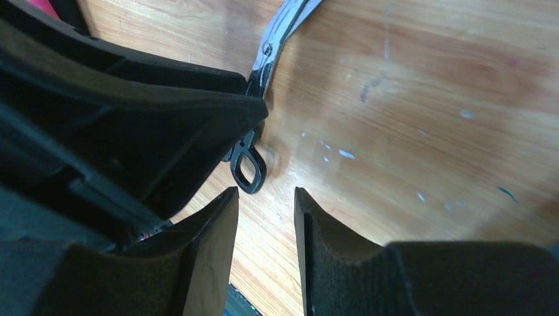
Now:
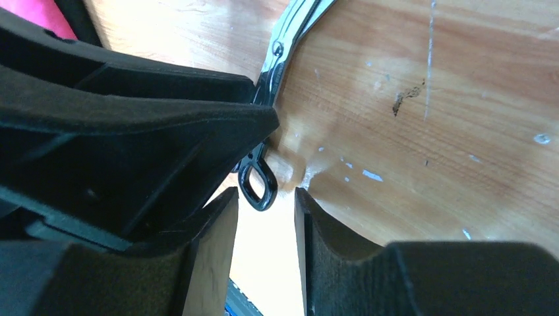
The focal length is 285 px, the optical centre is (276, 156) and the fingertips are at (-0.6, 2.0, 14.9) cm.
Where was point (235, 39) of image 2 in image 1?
[229, 41]
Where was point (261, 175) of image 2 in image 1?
[253, 161]
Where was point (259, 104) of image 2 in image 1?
[251, 96]
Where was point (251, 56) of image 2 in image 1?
[243, 56]
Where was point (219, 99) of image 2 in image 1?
[218, 90]
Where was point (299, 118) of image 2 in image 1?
[285, 108]
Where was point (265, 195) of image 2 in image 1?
[255, 180]
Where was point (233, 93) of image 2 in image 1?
[228, 87]
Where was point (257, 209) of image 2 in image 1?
[247, 192]
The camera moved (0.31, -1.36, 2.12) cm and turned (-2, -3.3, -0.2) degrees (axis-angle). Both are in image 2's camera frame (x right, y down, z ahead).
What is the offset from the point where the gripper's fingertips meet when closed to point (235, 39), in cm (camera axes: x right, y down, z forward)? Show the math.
Match in image 1: (229, 41)
Lens distortion: small
With the camera's turn undone = (229, 41) rotated by (2, 3.3, 0.2) degrees = (246, 30)
Disparity in x = 246 - 235 = 11 px
Pixels from centre = 246 - 276 = -30 px
Depth = (focal length * move right - pixels from centre * move ahead) / disparity = (285 * 0.31 - (-30) * 2.12) / 11 = (88.35 - (-63.6)) / 11 = 151.95 / 11 = 13.8 cm
Right of the camera = (x - centre x) * depth / focal length = (235 - 276) * 13.8 / 285 = -2.0 cm
Down from the camera = (y - centre y) * depth / focal length = (39 - 156) * 13.8 / 285 = -5.7 cm
Offset = (right, down, depth) - fingertips = (-2.0, -5.7, 13.8) - (-0.6, 2.0, 14.9) = (-1.4, -7.7, -1.1) cm
Between the fingers? no
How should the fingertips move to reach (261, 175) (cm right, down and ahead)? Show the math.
Match in image 1: (253, 161)
Lens distortion: small
With the camera's turn undone = (253, 161) rotated by (2, 3.3, 0.2) degrees = (269, 151)
Disparity in y = 151 - 175 = -24 px
Pixels from centre = 151 - 156 = -5 px
Depth = (focal length * move down - pixels from centre * move ahead) / disparity = (285 * (-1.36) - (-5) * 2.12) / (-24) = (-387.6 - (-10.6)) / (-24) = -377 / (-24) = 15.7 cm
Right of the camera = (x - centre x) * depth / focal length = (261 - 276) * 15.7 / 285 = -0.8 cm
Down from the camera = (y - centre y) * depth / focal length = (175 - 156) * 15.7 / 285 = 1.0 cm
Offset = (right, down, depth) - fingertips = (-0.8, 1.0, 15.7) - (-0.6, 2.0, 14.9) = (-0.2, -1.0, 0.8) cm
Between the fingers? maybe
